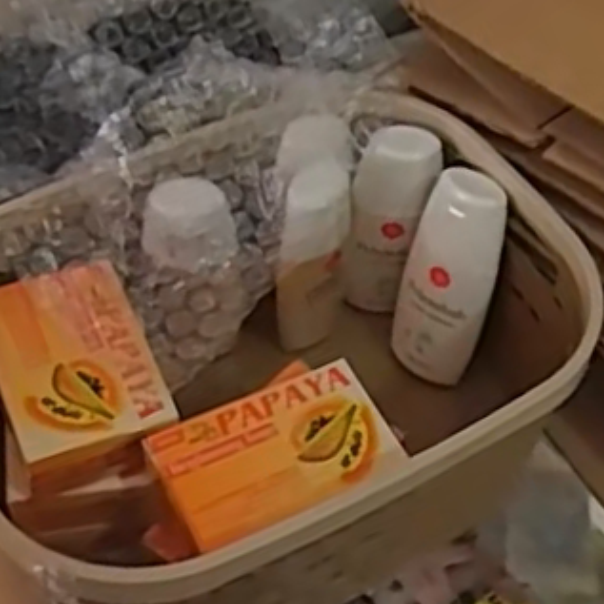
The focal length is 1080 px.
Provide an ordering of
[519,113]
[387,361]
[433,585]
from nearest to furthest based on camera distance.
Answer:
1. [519,113]
2. [387,361]
3. [433,585]

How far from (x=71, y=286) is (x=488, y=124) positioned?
167mm

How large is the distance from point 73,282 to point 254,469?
0.095 m

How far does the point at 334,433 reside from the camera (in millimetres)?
355

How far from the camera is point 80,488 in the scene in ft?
1.211

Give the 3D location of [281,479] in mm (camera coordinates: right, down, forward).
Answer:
(-7, 56, 343)

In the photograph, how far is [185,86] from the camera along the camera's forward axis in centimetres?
36.8

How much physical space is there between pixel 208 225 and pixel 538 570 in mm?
356

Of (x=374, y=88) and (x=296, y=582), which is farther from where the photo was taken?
(x=374, y=88)

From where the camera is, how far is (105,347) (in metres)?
0.374

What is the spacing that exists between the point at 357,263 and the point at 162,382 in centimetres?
12.3

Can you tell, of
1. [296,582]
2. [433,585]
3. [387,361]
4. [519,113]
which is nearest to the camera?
[296,582]

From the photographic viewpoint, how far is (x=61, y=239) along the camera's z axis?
1.237 ft

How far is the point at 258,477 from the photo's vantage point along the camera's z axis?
1.122 ft

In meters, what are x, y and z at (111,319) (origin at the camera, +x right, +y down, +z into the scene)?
(-0.066, 0.006, 0.380)

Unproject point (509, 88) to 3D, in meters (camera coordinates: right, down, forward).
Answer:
(0.078, -0.081, 0.409)

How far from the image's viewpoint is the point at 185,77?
37.0 cm

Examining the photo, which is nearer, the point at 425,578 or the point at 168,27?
the point at 168,27

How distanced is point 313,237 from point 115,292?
0.075 m

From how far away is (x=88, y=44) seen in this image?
1.360ft

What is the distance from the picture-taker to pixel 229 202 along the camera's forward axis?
0.388m

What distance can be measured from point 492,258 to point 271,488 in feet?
0.436
